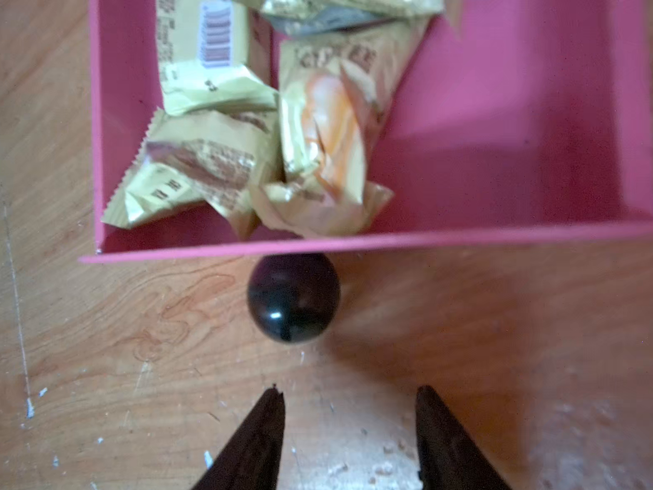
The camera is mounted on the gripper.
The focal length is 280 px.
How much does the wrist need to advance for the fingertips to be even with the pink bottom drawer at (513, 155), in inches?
The pink bottom drawer at (513, 155): 1.2 in.
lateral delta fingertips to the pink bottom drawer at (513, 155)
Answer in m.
Close to 0.053 m to the right.
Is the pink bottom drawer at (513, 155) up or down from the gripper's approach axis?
It's up in the gripper's frame.
